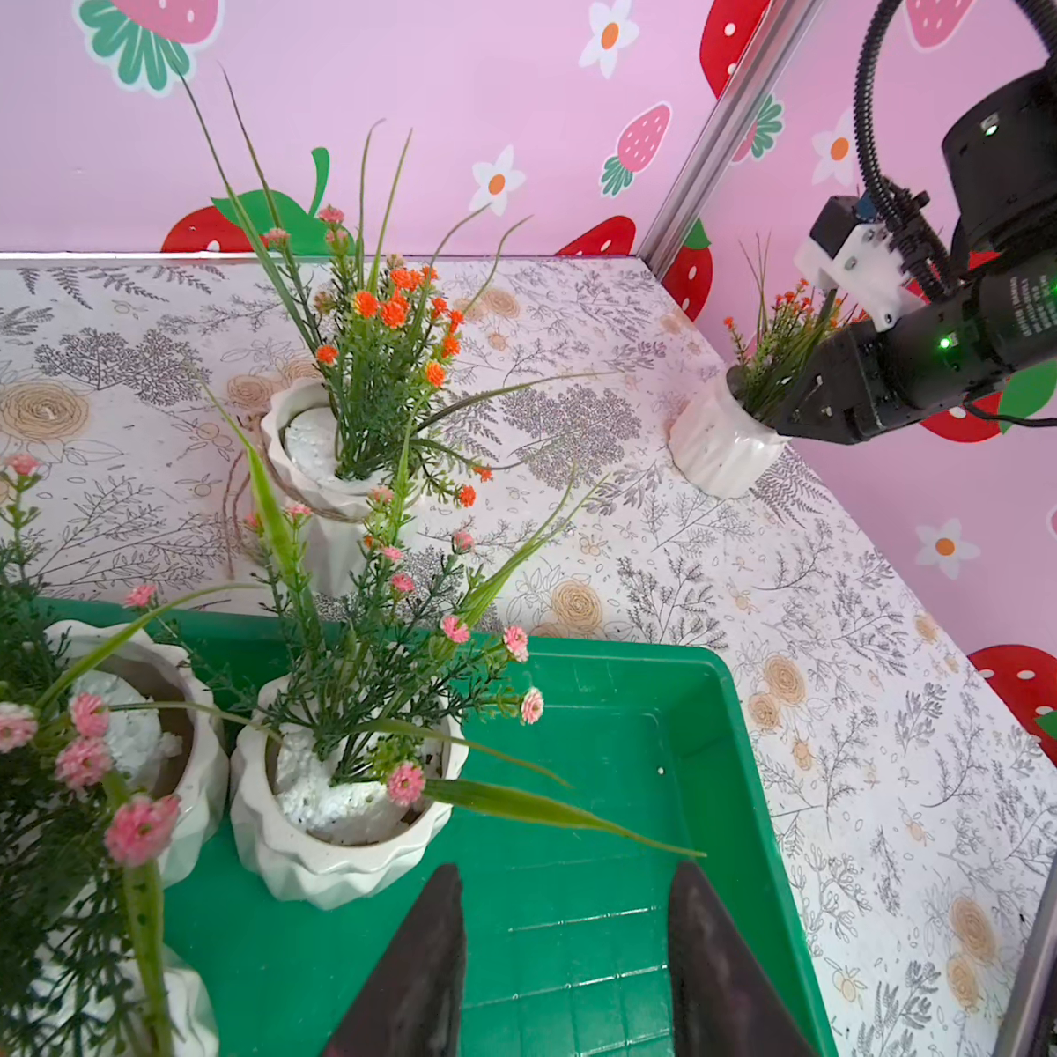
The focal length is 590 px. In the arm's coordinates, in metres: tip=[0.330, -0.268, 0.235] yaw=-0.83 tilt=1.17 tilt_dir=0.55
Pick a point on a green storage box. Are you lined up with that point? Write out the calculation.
Green storage box: pixel (638, 735)
Where the gripper would land if lowered vertically: (370, 985)
Error right in the image ~ 0.136 m
Error up in the image ~ 0.122 m
Image right, in the arm's axes = (cos(yaw), sin(yaw)) = (cos(-0.83), sin(-0.83)) = (0.675, -0.738)
Image up, in the arm's axes = (-sin(yaw), cos(yaw)) = (0.738, 0.675)
Move = error right * image right + error up * image up = 0.136 * (0.675, -0.738) + 0.122 * (0.738, 0.675) = (0.182, -0.018) m
Target = tip + move = (0.330, -0.268) + (0.182, -0.018) = (0.512, -0.286) m
Distance to move = sqrt(0.182**2 + (-0.018)**2) = 0.183 m
Lined up (within 0.02 m)? 0.183 >= 0.02, so no
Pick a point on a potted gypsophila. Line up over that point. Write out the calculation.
Potted gypsophila: pixel (351, 787)
Where the gripper would land if lowered vertically: (370, 985)
Error right in the image ~ -0.028 m
Error up in the image ~ 0.057 m
Image right, in the arm's axes = (cos(yaw), sin(yaw)) = (cos(-0.83), sin(-0.83)) = (0.675, -0.738)
Image up, in the arm's axes = (-sin(yaw), cos(yaw)) = (0.738, 0.675)
Move = error right * image right + error up * image up = -0.028 * (0.675, -0.738) + 0.057 * (0.738, 0.675) = (0.023, 0.059) m
Target = tip + move = (0.330, -0.268) + (0.023, 0.059) = (0.353, -0.209) m
Distance to move = sqrt(0.023**2 + 0.059**2) = 0.063 m
Lined up already (within 0.02 m)? 0.063 >= 0.02, so no
